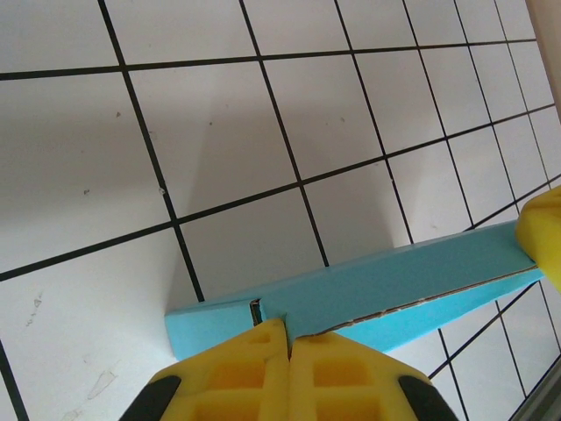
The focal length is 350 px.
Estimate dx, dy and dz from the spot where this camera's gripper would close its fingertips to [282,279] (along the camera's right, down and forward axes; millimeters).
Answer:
(1, 13, 154)

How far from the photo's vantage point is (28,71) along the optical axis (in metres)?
0.187

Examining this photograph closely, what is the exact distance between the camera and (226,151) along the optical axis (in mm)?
239

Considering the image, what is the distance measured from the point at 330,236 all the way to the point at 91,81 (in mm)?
192

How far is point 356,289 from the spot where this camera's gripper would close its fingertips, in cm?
2.6

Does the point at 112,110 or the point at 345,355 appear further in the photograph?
the point at 112,110

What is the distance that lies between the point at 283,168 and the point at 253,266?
76 mm

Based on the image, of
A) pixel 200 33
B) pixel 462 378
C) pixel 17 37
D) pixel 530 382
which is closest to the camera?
pixel 17 37

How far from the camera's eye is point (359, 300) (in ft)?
0.320

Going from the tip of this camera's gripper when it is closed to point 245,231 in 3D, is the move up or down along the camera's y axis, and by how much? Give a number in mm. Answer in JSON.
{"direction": "up", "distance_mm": 21}

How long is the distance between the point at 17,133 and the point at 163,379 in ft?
0.593

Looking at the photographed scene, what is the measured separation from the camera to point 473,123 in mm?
399

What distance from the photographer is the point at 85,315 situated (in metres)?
0.186

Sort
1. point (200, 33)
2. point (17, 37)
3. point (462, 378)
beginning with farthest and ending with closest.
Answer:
point (462, 378), point (200, 33), point (17, 37)

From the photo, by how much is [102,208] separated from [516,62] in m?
0.548

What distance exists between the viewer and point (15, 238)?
0.174 m

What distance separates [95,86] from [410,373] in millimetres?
218

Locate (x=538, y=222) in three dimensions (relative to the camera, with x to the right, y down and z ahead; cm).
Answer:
(10.0, 0.4, 13.2)

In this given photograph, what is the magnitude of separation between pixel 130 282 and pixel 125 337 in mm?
30

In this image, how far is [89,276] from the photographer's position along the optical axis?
0.619 ft

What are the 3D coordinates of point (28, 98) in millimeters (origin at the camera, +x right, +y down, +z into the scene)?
(-135, -61, 185)

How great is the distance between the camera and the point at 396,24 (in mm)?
351

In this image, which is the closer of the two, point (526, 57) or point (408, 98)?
point (408, 98)

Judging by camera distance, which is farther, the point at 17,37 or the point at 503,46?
the point at 503,46

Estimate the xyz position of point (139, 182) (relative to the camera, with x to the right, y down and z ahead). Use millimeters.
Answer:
(-84, -18, 208)

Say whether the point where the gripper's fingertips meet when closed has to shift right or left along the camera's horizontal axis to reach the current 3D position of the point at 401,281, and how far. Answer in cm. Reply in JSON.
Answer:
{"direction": "right", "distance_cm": 3.8}

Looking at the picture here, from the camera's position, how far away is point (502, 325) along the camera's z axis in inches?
14.87
